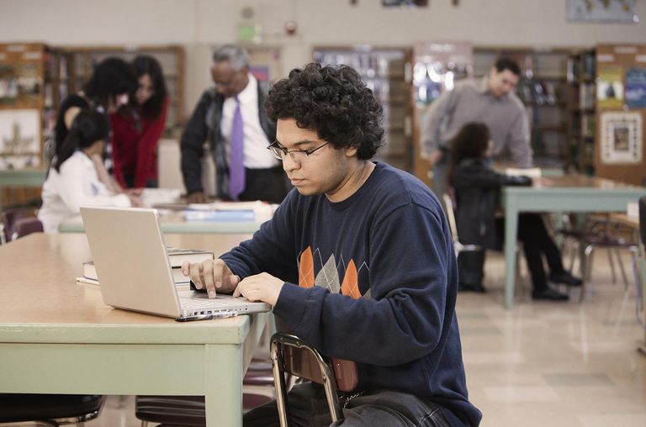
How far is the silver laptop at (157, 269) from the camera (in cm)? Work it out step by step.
Opposite edges: (104, 302), (269, 306)
Actual size: about 31.3 cm
Size in pixels = sqrt((269 - 104)^2 + (306 - 302)^2) = 165 px
Focal length: about 880 px
Distance from the camera = focal length * actual size / size in pixels = 880 * 31.3 / 165 = 166.9 cm
